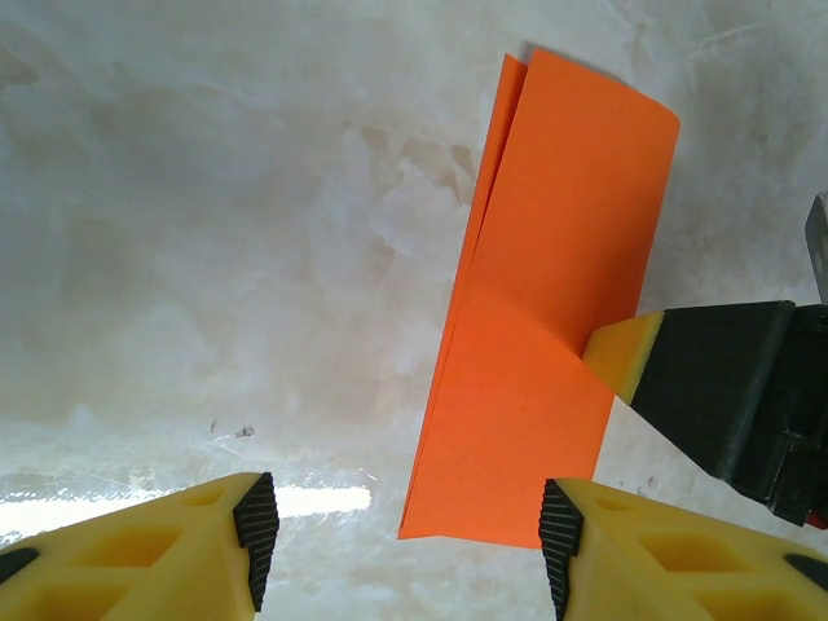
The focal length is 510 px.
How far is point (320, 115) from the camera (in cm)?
15.5
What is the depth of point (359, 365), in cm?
17.6
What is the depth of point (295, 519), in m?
0.171
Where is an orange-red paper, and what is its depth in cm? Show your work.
Location: (578, 148)
Edge pixels: (491, 541), (596, 73)
Size in pixels = sqrt((596 - 491)**2 + (541 - 73)**2) = 480 px
Real size ~ 21.0 cm
Depth = focal length * real size / size in pixels = 510 * 21.0 / 480 = 22.3 cm
